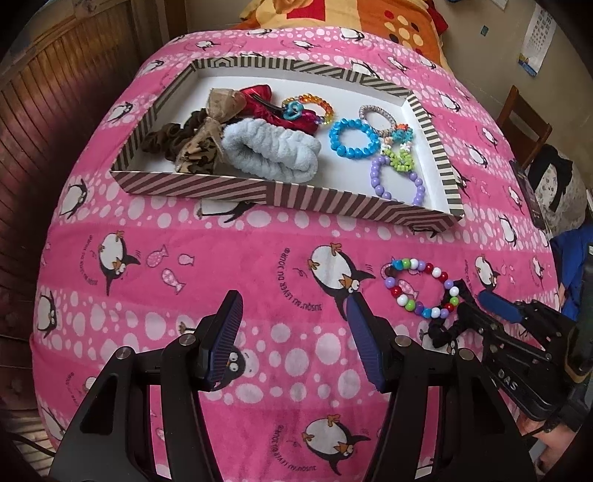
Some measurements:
The distance between the camera and point 147,89 comes out to 23.1 cm.
Of the pair point 361,207 and point 295,69, the one farther out is point 295,69.
The camera's distance to point 454,280 is greater than its distance to point 351,304 by 6.6 cm.
When point 259,58 and point 457,269 are compared by distance to the camera, the closer is point 457,269.
